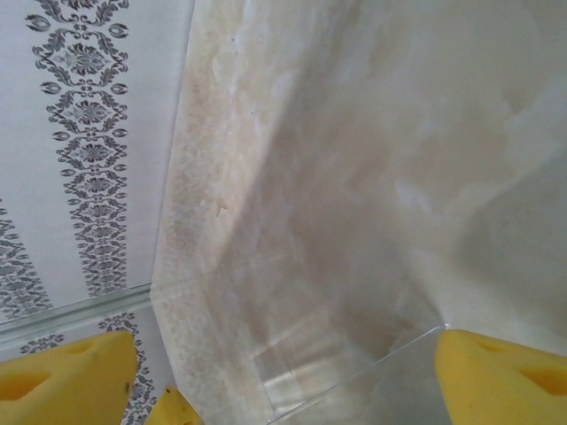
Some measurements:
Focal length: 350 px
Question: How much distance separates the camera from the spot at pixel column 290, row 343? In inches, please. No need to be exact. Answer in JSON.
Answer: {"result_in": 9}

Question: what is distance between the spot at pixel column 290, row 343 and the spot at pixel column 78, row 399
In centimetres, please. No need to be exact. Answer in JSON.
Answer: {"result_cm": 17}

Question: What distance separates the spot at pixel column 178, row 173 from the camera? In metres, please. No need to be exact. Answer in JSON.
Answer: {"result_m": 0.36}

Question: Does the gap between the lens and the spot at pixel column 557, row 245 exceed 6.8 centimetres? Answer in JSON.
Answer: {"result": true}

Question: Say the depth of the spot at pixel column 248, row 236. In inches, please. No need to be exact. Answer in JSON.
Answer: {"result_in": 10}

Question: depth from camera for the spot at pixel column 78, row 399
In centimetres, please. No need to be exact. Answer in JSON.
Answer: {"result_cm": 7}

